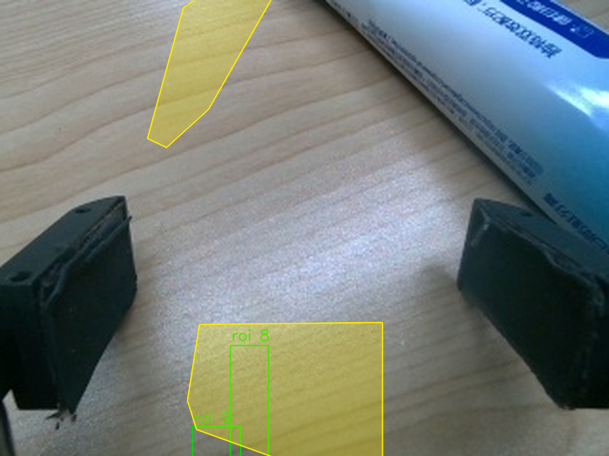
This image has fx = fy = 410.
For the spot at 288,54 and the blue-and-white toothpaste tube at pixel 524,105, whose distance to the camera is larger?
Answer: the spot at 288,54
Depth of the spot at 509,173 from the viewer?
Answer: ~4.6 inches
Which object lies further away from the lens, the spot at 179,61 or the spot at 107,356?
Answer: the spot at 179,61
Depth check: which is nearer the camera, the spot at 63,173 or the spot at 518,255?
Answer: the spot at 518,255
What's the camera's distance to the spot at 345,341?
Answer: ~3.9 inches
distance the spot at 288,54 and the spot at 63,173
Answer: ~3.1 inches
